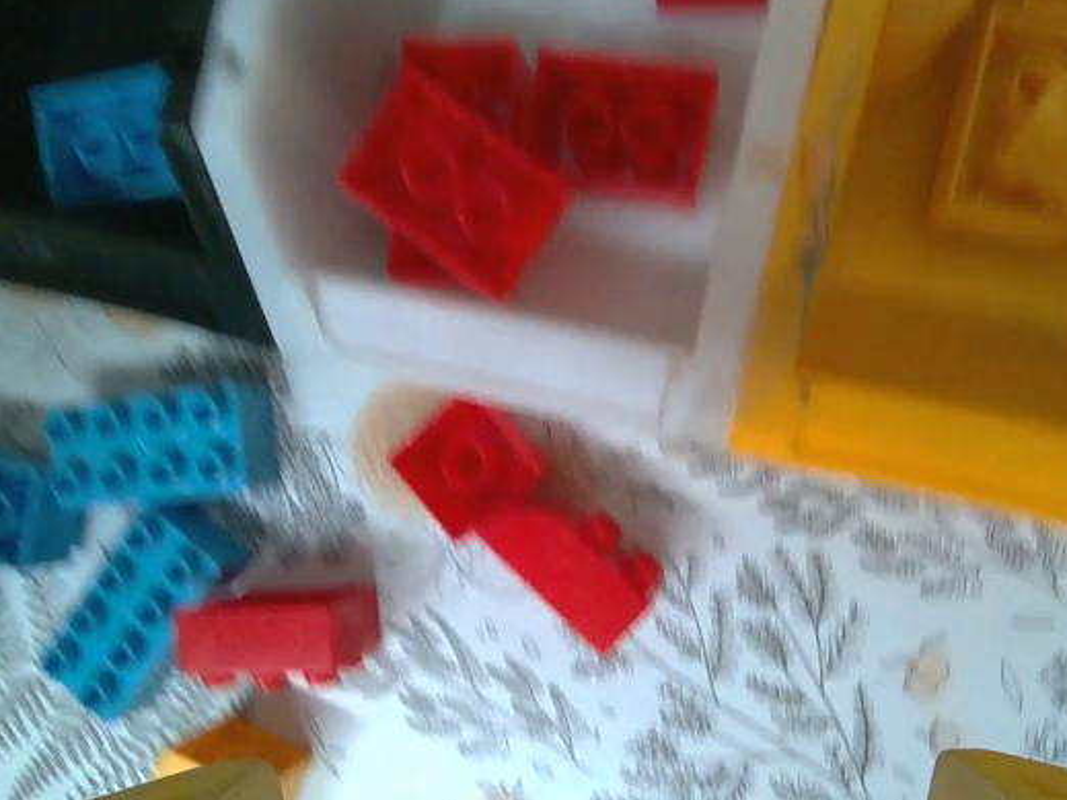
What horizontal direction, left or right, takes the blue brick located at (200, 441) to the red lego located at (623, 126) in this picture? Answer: Right
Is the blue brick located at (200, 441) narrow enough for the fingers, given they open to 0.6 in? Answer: Nope
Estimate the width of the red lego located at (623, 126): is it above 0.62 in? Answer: Yep
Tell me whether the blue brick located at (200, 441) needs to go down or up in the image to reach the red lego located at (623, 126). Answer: Up
